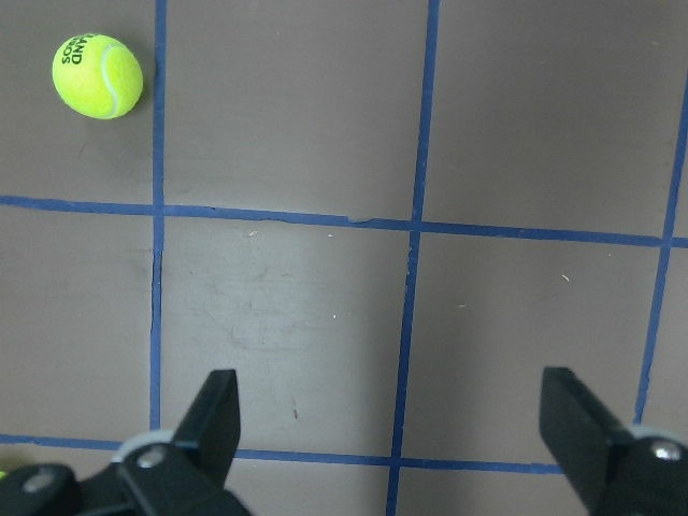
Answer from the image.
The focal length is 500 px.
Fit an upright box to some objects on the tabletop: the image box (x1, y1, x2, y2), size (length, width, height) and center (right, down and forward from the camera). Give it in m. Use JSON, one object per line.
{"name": "yellow tennis ball", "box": [53, 33, 143, 119], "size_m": [0.062, 0.057, 0.063], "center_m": [-0.195, -0.147, 0.418]}

